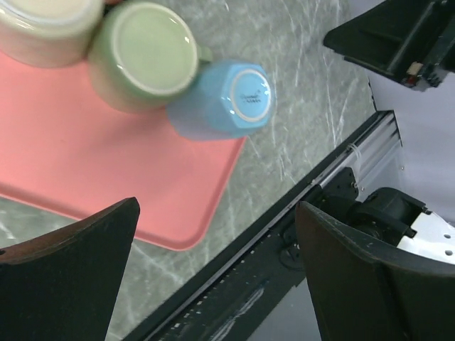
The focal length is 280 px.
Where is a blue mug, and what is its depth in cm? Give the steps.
Position in the image: (228, 102)
Endpoints: (207, 67), (231, 137)
Span in pixels = √((231 − 207)² + (137 − 67)²) = 74 px
True span ≈ 6.9 cm
Distance from the camera = focal length × true span / span in pixels = 280 × 6.9 / 74 = 26.1 cm
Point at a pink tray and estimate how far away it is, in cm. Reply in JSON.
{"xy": [76, 155], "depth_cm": 27.8}
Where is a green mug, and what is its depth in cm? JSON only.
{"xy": [146, 56], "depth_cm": 21.9}
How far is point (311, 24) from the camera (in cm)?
44.4
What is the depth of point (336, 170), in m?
0.511
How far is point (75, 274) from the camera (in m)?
0.089
